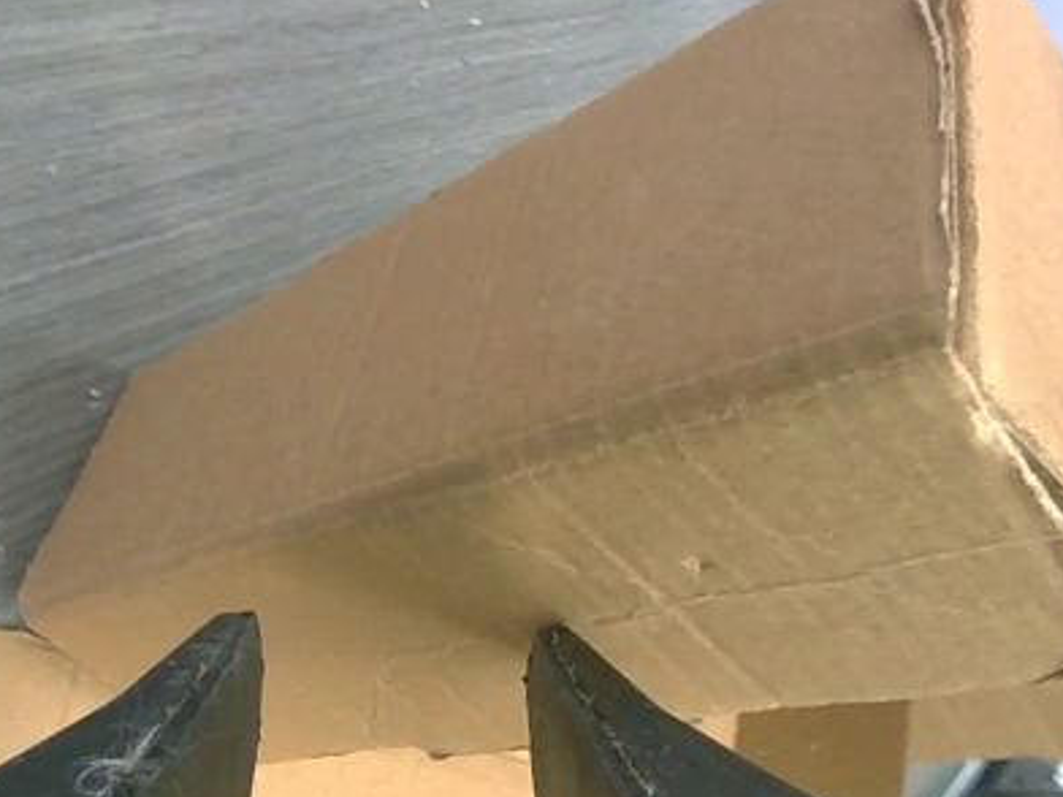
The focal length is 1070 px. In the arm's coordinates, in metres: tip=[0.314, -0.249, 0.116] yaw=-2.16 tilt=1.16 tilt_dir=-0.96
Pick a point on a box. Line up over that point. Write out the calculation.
Box: at (798, 378)
Spot straight below the gripper: (382, 632)
Error right in the picture ≈ -0.009 m, after correcting for the viewing angle (in raw pixels, the point is right of the landing spot)
Error up in the picture ≈ 0.021 m
Picture right, in the arm's axes = (cos(yaw), sin(yaw)) = (cos(-2.16), sin(-2.16)) = (-0.556, -0.831)
Picture up, in the arm's axes = (-sin(yaw), cos(yaw)) = (0.831, -0.556)
Move = error right * picture right + error up * picture up = -0.009 * (-0.556, -0.831) + 0.021 * (0.831, -0.556) = (0.022, -0.004) m
New position = tip + move = (0.314, -0.249) + (0.022, -0.004) = (0.336, -0.253) m
Length of the move = sqrt(0.022^2 + (-0.004)^2) = 0.022 m
Lined up already (within 0.02 m)? 0.022 >= 0.02, so no
